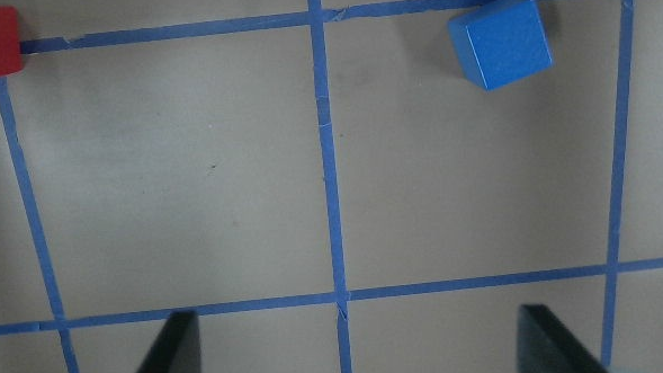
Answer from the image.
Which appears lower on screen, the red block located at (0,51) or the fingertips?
the fingertips
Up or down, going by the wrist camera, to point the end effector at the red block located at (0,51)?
up
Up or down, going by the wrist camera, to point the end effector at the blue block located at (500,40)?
up
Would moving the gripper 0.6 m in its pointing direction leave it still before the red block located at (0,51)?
no
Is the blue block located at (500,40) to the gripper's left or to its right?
right
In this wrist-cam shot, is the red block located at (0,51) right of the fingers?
no
